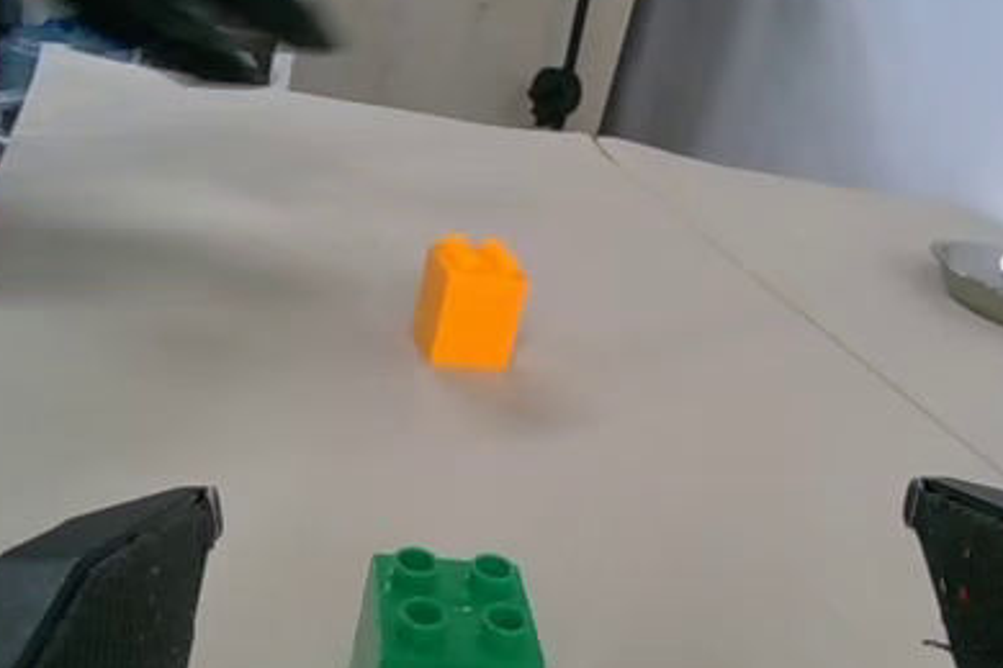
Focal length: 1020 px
grip width for the yellow-orange cube at pixel (466, 325) (centimetres): 4
depth at the yellow-orange cube at pixel (466, 325) (centimetres): 37
